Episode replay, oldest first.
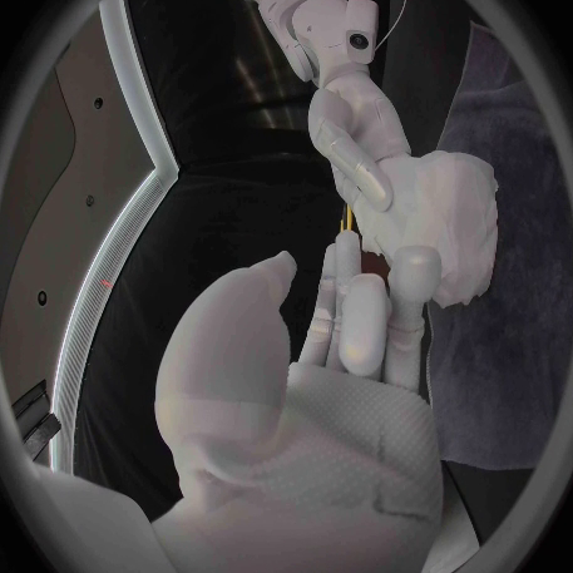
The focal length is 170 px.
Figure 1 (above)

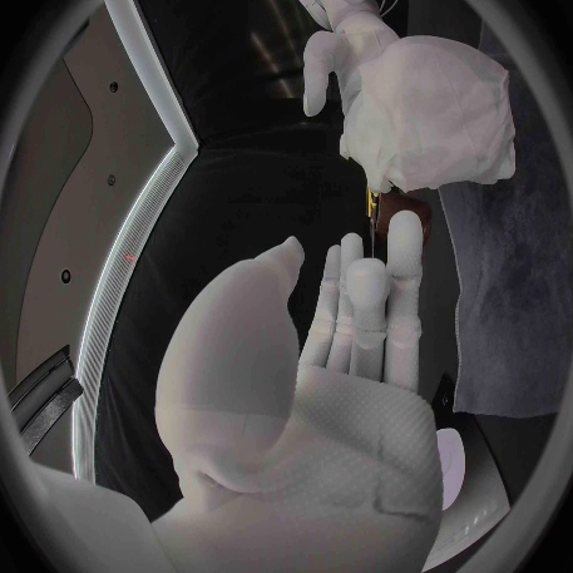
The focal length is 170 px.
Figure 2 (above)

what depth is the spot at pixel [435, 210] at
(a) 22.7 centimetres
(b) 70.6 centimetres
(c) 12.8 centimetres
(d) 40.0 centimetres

(a) 22.7 centimetres

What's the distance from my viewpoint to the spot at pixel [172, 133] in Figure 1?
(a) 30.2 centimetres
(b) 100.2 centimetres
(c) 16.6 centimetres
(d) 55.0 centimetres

(b) 100.2 centimetres

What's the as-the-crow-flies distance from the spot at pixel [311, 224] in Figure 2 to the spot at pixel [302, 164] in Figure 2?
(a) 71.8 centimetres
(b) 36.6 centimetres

(b) 36.6 centimetres

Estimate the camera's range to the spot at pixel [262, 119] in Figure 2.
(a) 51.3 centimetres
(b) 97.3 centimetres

(b) 97.3 centimetres

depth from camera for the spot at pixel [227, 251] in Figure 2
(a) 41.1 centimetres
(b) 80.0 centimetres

(b) 80.0 centimetres

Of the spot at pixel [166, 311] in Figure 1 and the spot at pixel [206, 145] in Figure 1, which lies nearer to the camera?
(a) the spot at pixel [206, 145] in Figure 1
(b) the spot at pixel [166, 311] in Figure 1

(b) the spot at pixel [166, 311] in Figure 1

